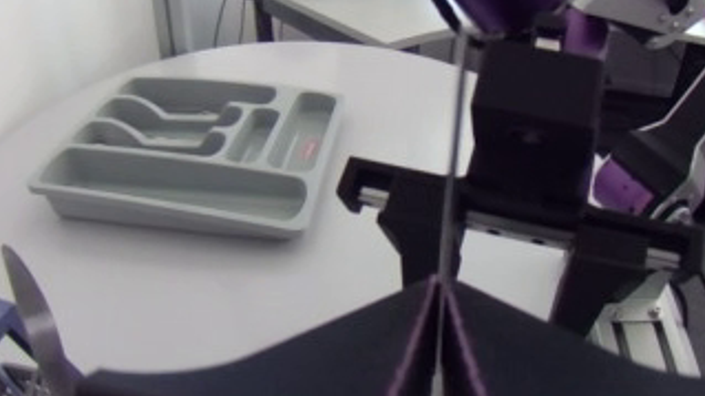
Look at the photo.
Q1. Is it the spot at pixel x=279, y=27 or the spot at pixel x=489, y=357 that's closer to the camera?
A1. The spot at pixel x=489, y=357

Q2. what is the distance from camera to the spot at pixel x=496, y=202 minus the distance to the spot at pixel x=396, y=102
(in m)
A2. About -0.559 metres

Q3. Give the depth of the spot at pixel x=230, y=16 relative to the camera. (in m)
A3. About 1.650 metres

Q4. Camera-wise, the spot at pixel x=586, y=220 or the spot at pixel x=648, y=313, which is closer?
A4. The spot at pixel x=586, y=220

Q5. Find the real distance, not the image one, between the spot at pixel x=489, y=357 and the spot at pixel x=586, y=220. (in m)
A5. About 0.149 metres

